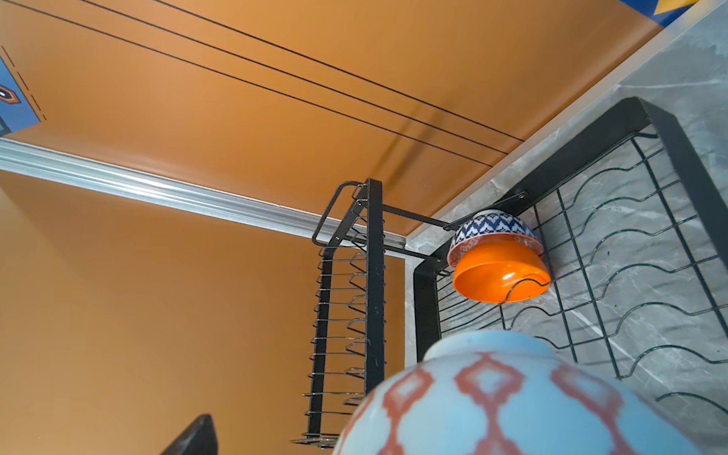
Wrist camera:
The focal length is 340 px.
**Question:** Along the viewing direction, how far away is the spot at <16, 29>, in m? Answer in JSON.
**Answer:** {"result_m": 0.437}

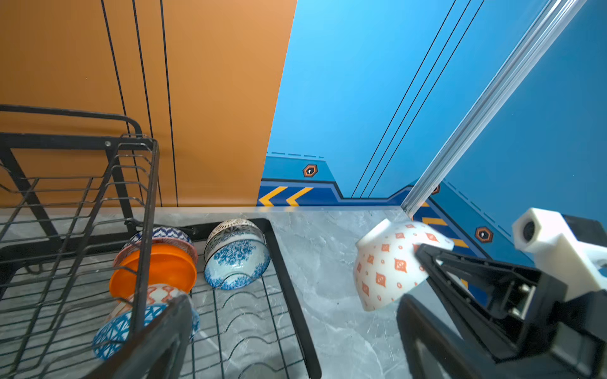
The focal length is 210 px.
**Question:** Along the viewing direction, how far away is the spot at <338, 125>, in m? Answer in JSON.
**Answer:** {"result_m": 0.536}

